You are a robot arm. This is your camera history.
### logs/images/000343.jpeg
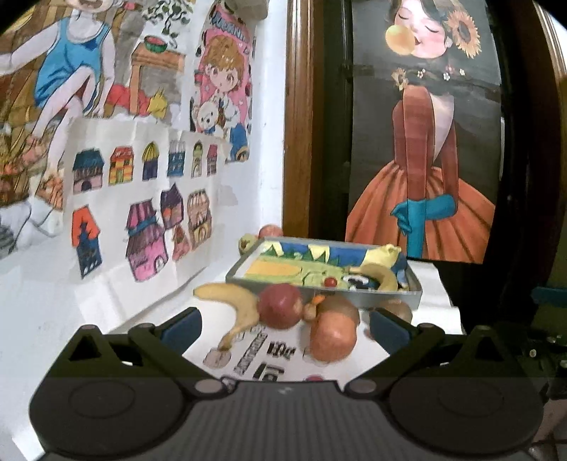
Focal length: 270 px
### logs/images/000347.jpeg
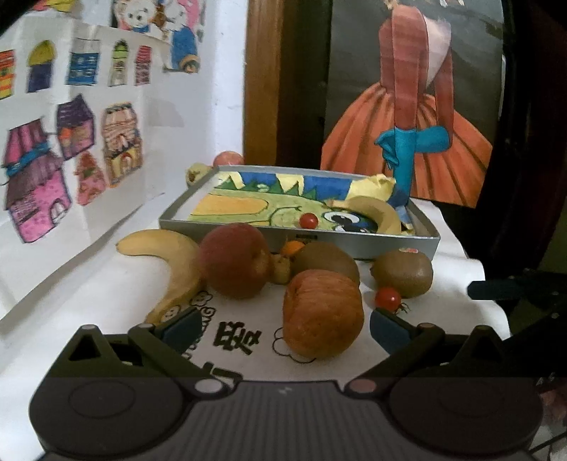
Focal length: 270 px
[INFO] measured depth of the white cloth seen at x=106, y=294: 8.9 in
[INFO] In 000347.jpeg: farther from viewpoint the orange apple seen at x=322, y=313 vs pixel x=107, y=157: pixel x=107, y=157
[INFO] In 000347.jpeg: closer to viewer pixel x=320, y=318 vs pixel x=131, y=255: pixel x=320, y=318
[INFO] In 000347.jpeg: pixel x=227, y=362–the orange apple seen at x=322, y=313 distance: 3.3 in
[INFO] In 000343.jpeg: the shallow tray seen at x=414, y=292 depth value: 17.4 in
